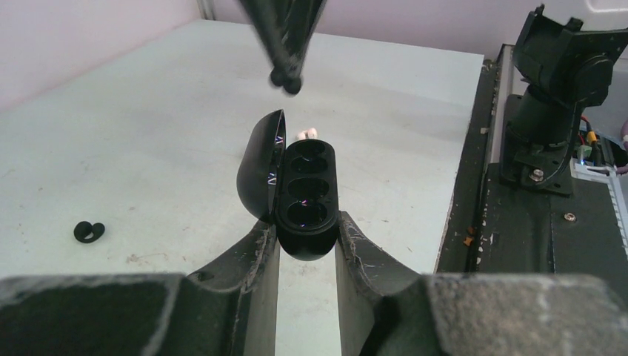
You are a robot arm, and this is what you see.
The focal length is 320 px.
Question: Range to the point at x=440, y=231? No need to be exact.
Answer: Roughly 32 centimeters

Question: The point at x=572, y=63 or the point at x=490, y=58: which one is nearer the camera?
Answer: The point at x=572, y=63

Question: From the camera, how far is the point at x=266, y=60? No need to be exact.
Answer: Roughly 63 centimeters

